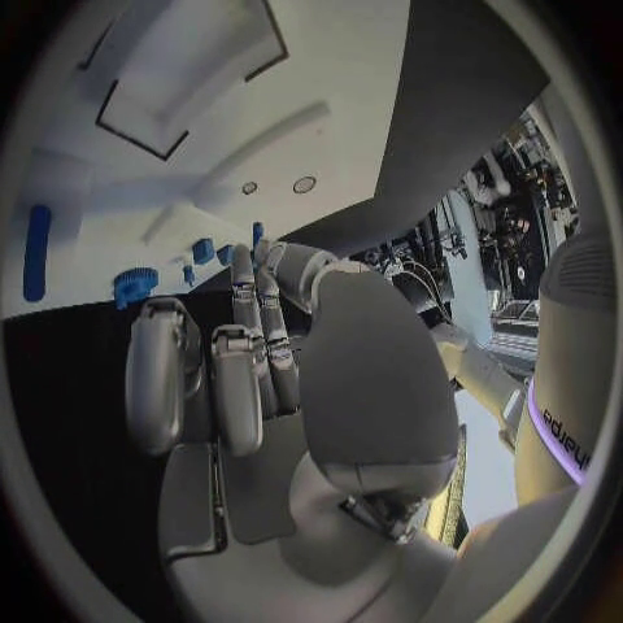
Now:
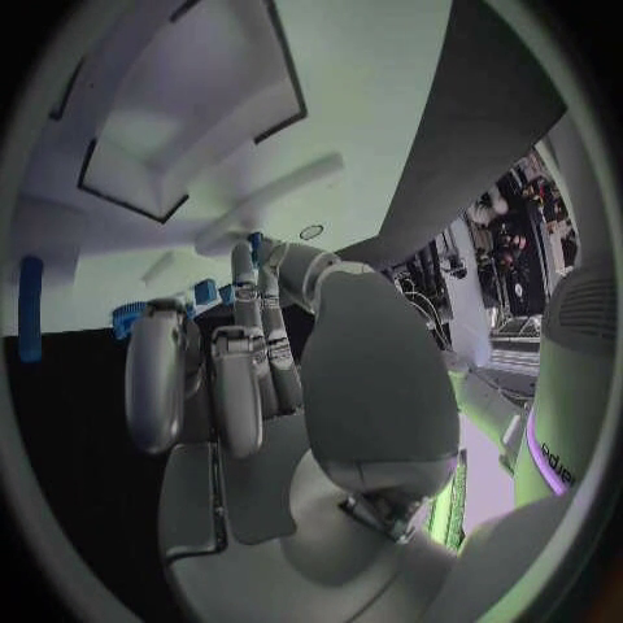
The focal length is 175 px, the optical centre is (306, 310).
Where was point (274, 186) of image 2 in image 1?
[266, 133]
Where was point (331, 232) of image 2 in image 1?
[324, 187]
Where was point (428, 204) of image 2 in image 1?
[423, 165]
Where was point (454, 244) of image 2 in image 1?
[456, 223]
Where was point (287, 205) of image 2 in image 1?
[279, 153]
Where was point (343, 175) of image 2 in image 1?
[331, 124]
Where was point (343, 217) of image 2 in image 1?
[336, 171]
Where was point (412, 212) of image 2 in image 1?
[406, 173]
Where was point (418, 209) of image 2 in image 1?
[413, 170]
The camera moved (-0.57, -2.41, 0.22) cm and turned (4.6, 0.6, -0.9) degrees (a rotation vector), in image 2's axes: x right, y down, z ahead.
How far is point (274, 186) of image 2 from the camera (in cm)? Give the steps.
Match in image 1: (266, 133)
Lens distortion: too large to triangulate
Depth ≈ 9.0 cm
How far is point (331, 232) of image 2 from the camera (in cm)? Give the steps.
Match in image 1: (324, 187)
Lens distortion: too large to triangulate
Depth ≈ 17.4 cm
